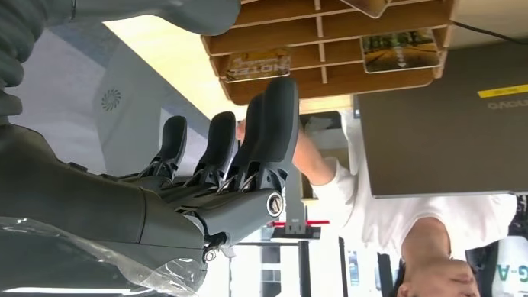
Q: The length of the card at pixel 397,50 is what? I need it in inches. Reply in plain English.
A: close to 2.1 inches
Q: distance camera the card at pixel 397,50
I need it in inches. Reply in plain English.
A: I'd say 10.1 inches.
